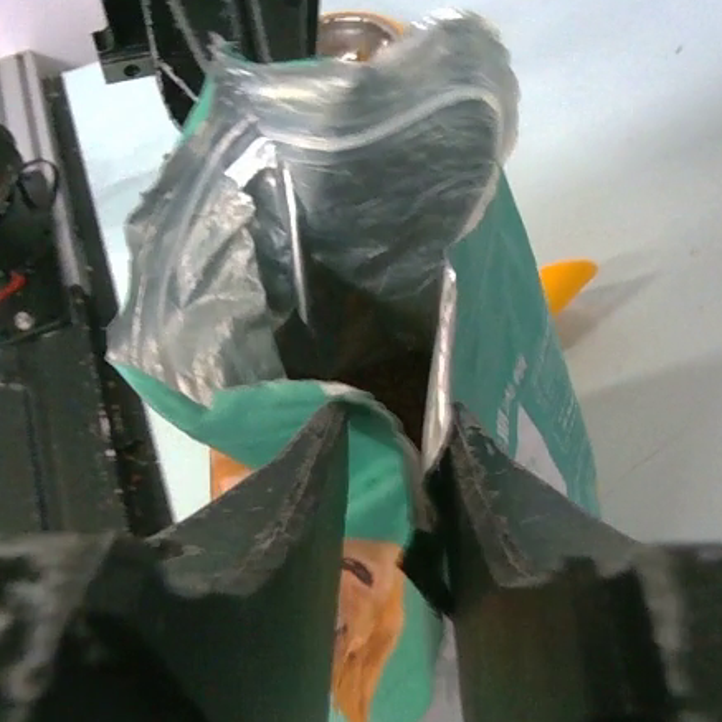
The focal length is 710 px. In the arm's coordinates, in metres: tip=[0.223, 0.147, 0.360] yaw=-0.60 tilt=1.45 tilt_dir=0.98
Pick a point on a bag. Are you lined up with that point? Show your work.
Bag: pixel (339, 137)
Spot straight below the gripper: (437, 662)
Offset right in the image ≈ -0.014 m
Offset up in the image ≈ 0.081 m
Image right, in the arm's axes = (cos(yaw), sin(yaw)) = (cos(-0.60), sin(-0.60)) = (0.825, -0.565)
Image up, in the arm's axes = (-sin(yaw), cos(yaw)) = (0.565, 0.825)
Move = offset right × image right + offset up × image up = -0.014 × (0.825, -0.565) + 0.081 × (0.565, 0.825) = (0.034, 0.075) m
Goal = tip + move = (0.223, 0.147) + (0.034, 0.075) = (0.257, 0.222) m
Length of the move = √(0.034² + 0.075²) = 0.082 m
Lined up (within 0.02 m)? 0.082 ≥ 0.02, so no
